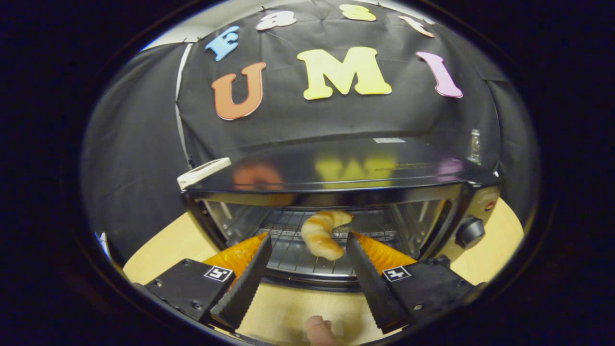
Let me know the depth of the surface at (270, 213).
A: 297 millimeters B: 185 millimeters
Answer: A
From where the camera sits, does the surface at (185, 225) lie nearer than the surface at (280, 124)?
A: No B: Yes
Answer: B
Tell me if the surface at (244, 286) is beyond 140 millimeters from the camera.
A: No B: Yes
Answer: A
